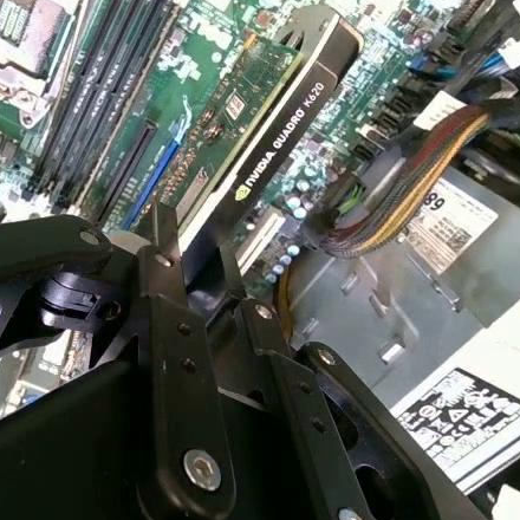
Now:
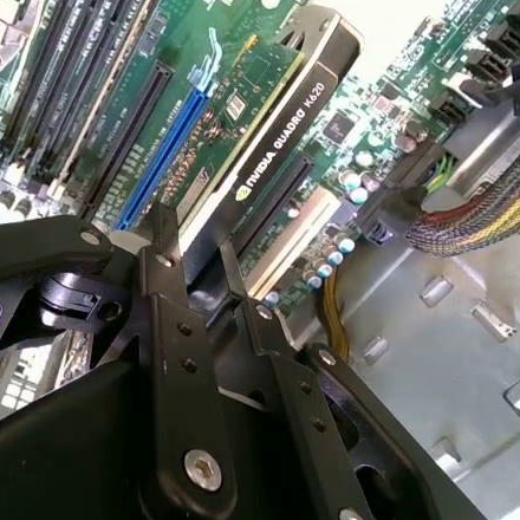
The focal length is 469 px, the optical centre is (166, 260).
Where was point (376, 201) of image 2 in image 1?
[312, 217]
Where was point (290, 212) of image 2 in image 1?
[248, 225]
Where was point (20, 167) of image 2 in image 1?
[46, 196]
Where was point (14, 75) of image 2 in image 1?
[42, 130]
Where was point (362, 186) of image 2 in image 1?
[301, 206]
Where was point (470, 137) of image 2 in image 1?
[378, 171]
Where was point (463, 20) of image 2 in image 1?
[366, 88]
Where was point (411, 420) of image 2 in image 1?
hidden
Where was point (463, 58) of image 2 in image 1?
[369, 113]
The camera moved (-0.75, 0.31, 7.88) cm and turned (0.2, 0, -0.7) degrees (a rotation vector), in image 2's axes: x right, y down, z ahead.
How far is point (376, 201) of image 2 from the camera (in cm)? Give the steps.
Same point in image 1: (312, 217)
Lens distortion: small
Corrected for the turn = (312, 217) rotated by (-0.2, 0, 0.7) degrees = (312, 220)
Disparity in x = 312 - 376 = -64 px
Pixels from centre = 312 - 166 = 146 px
Depth = (focal length * move right - pixels from centre * move ahead) / disparity = (469 * (-0.75) - 146 * 7.88) / (-64) = (-351.75 - 1150.48) / (-64) = -1502.23 / (-64) = 23.5 cm
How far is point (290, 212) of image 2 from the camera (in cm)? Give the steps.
Same point in image 1: (248, 225)
Lens distortion: small
Corrected for the turn = (248, 225) rotated by (-0.2, 0, 0.7) degrees = (248, 228)
Disparity in x = 248 - 290 = -42 px
Pixels from centre = 248 - 166 = 82 px
Depth = (focal length * move right - pixels from centre * move ahead) / disparity = (469 * (-0.75) - 82 * 7.88) / (-42) = (-351.75 - 646.16) / (-42) = -997.91 / (-42) = 23.8 cm
